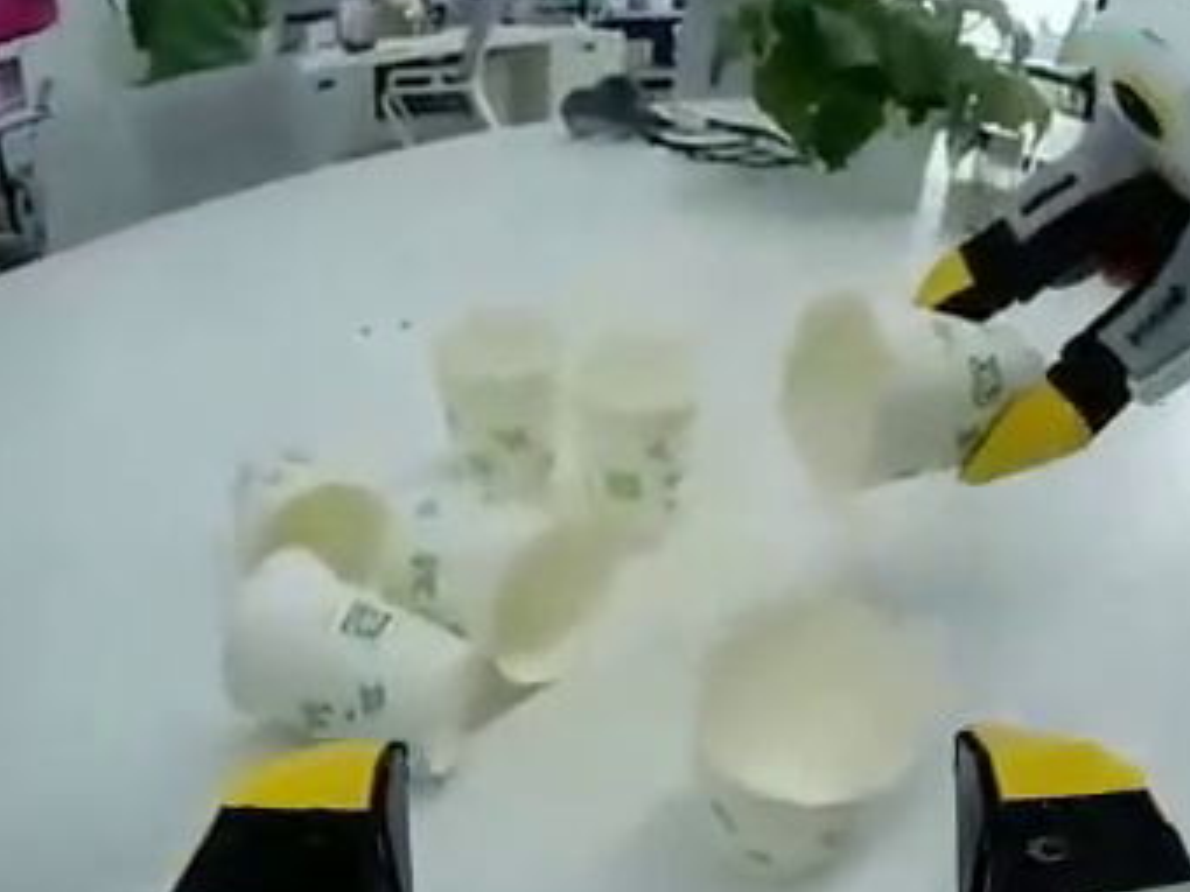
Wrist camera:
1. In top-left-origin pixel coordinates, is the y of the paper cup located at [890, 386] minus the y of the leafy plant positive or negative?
positive
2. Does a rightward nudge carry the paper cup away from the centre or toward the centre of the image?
away from the centre
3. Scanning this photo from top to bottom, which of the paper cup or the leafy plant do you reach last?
the paper cup
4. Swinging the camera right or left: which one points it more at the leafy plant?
right
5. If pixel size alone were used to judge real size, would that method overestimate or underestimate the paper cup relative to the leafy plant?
overestimate
